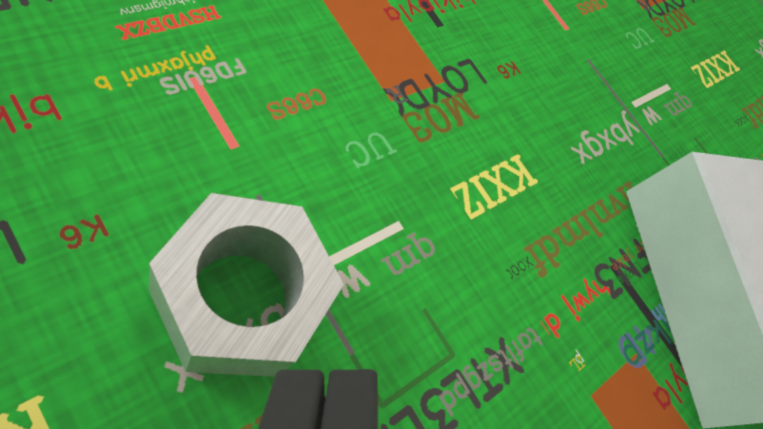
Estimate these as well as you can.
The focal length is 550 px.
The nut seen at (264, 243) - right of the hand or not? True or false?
false
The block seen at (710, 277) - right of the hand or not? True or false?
true
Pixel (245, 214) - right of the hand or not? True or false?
false
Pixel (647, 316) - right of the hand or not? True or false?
true
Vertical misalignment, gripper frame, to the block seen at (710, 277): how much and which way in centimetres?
up: 0.3 centimetres
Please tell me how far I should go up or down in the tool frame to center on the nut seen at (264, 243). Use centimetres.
up: 2.5 centimetres
